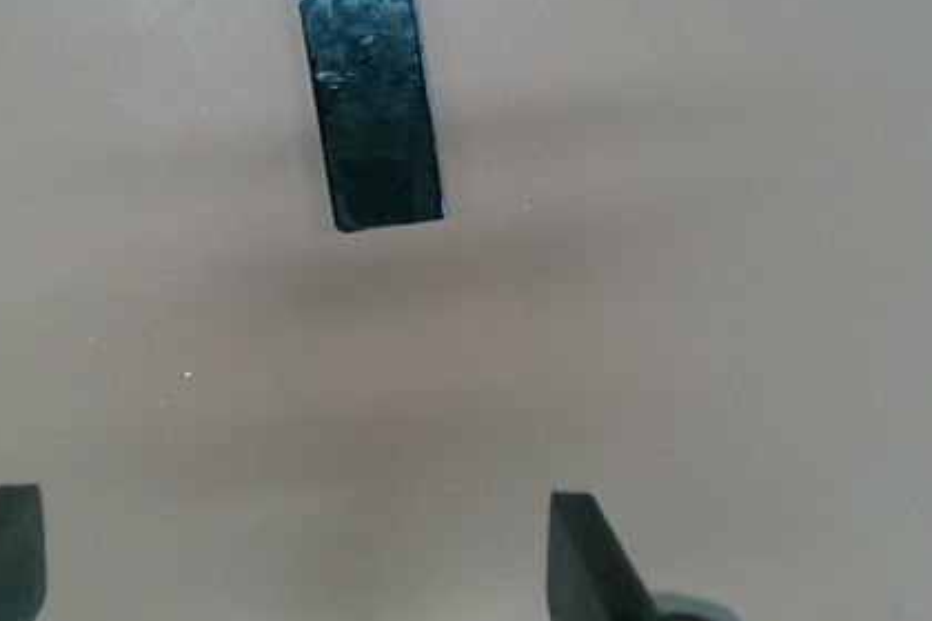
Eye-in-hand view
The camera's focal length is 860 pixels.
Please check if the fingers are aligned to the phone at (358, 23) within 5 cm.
No.

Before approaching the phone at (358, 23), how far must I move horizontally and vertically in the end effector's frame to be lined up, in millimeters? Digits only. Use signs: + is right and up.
13, 125

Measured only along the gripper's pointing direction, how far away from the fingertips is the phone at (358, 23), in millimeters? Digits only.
384

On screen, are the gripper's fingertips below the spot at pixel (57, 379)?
Yes.

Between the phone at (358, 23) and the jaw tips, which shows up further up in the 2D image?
The phone at (358, 23).

